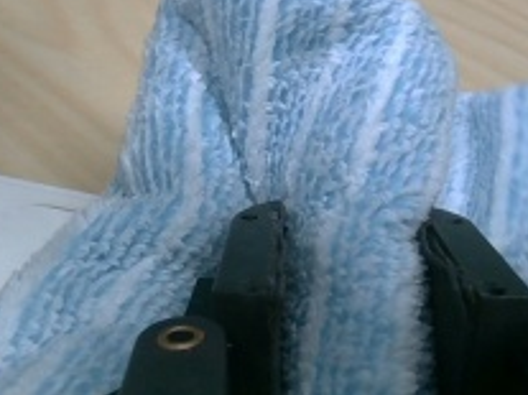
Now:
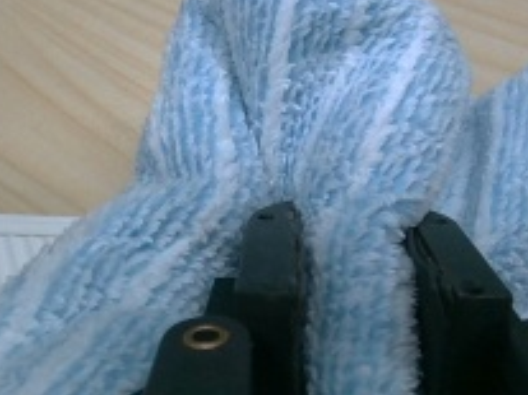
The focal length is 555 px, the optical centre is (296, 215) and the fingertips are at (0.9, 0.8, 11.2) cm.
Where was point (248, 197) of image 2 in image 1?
[410, 208]
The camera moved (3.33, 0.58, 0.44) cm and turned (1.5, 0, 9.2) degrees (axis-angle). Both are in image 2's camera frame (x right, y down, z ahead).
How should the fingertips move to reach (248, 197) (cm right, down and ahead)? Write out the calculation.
In image 1: (410, 208)
Lens distortion: small
Without the rotation = (410, 208) rotated by (-1.5, 0, -9.2) degrees = (409, 204)
Shift in x = 409 - 248 = 161 px
Pixels from centre = 409 - 296 = 113 px
Depth = (focal length * move right - pixels from centre * move ahead) / shift = (555 * 3.33 - 113 * 0.44) / 161 = (1848.15 - 49.72) / 161 = 1798.43 / 161 = 11.2 cm
Right of the camera = (x - centre x) * depth / focal length = (248 - 296) * 11.2 / 555 = -1.0 cm
Down from the camera = (y - centre y) * depth / focal length = (197 - 215) * 11.2 / 555 = -0.4 cm
From the fingertips = (right, down, depth) - fingertips = (-1.0, -0.4, 11.2) - (0.9, 0.8, 11.2) = (-1.9, -1.2, 0.0) cm
Would closing now pinch that exact spot? maybe
